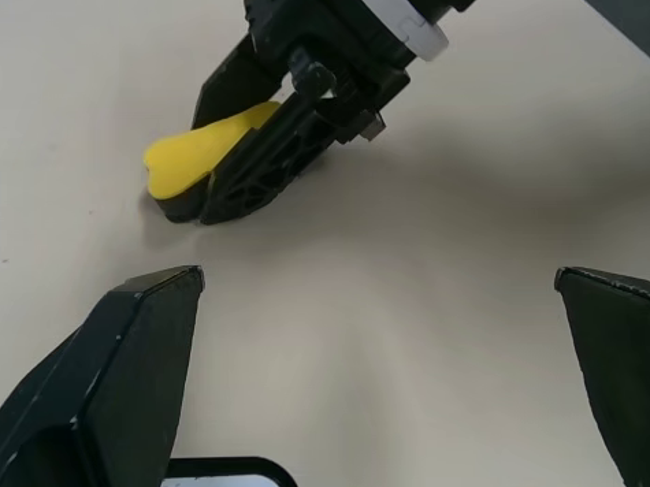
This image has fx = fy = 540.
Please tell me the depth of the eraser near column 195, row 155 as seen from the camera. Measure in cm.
22.4 cm
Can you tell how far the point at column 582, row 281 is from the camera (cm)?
9.4 cm
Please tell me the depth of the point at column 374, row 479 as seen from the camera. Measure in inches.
6.1 in
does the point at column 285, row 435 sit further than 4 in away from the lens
yes
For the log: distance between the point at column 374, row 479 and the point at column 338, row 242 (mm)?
88 mm
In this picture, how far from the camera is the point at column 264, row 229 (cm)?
22.0 cm
